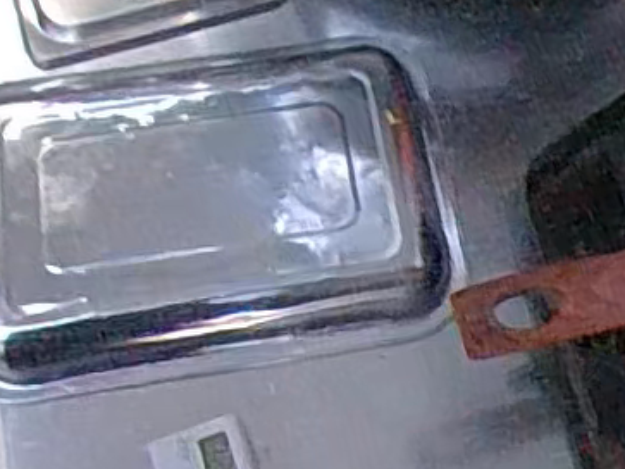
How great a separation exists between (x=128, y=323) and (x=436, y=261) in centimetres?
17.6

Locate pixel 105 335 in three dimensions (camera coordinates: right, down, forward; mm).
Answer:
(-114, 56, 580)

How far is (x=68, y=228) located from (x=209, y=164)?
8.6 centimetres

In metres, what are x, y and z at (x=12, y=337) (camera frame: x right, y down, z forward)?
(-0.163, 0.056, 0.576)

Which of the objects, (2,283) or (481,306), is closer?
(481,306)

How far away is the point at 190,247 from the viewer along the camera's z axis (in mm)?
579

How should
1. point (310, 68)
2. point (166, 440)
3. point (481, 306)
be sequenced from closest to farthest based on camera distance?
point (481, 306) < point (166, 440) < point (310, 68)

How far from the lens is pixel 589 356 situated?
0.54 meters

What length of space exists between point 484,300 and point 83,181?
0.26 meters

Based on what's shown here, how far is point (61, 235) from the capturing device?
0.58 metres

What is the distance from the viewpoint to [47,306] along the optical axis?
0.57m

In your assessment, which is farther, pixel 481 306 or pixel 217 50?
pixel 217 50

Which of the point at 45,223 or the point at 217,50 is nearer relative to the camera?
the point at 45,223

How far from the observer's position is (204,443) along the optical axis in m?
0.56

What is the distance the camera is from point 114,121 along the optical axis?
0.60m

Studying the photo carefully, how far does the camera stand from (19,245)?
579mm

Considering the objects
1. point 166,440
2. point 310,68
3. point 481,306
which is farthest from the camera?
point 310,68

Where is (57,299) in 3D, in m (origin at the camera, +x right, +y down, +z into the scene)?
(-0.138, 0.035, 0.572)

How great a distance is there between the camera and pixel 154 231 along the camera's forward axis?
580 millimetres

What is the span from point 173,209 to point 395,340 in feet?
0.48

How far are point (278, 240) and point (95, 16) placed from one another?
0.20 metres

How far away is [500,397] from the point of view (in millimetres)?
580

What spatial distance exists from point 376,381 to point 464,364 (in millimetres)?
51
